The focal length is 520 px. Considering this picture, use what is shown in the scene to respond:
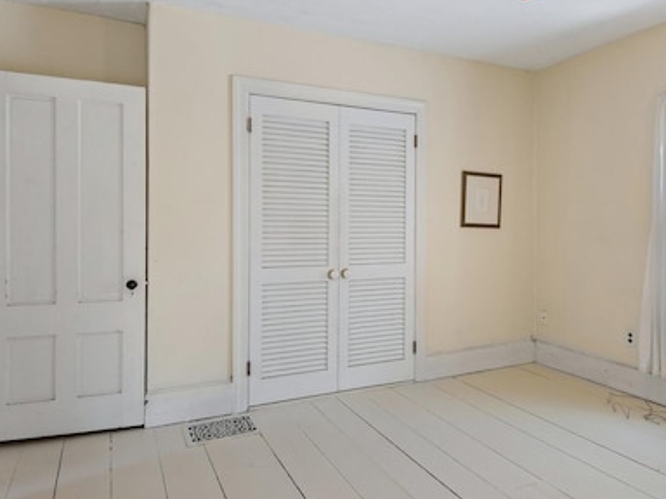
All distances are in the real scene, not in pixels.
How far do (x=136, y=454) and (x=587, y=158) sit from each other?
3.68 m

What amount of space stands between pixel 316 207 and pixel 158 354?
137cm

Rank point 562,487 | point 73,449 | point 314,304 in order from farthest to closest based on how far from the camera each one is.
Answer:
point 314,304
point 73,449
point 562,487

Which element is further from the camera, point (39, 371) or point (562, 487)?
point (39, 371)

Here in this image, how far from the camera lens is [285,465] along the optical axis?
2.78 metres

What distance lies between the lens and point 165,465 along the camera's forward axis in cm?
287

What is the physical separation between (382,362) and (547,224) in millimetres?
1870

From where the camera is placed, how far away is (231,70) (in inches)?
138

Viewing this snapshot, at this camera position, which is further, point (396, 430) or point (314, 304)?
point (314, 304)

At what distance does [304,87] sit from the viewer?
12.0 feet

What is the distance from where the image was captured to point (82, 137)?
10.6 ft

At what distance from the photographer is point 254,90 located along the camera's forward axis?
3532 millimetres

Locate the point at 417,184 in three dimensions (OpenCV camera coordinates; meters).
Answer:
(0.68, -0.52, 4.01)

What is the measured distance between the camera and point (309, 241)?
373 cm

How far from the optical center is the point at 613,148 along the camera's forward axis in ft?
12.0

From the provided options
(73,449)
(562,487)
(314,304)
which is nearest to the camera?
(562,487)

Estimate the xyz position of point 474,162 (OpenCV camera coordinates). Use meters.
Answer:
(1.20, -0.74, 4.22)

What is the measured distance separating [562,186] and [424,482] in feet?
9.07

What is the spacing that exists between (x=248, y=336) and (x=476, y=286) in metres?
1.91

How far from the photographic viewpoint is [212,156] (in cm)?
348

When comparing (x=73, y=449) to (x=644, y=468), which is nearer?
(x=644, y=468)

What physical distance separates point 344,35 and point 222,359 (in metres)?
2.40

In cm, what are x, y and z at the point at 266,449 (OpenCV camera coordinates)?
(-34, 109, 297)
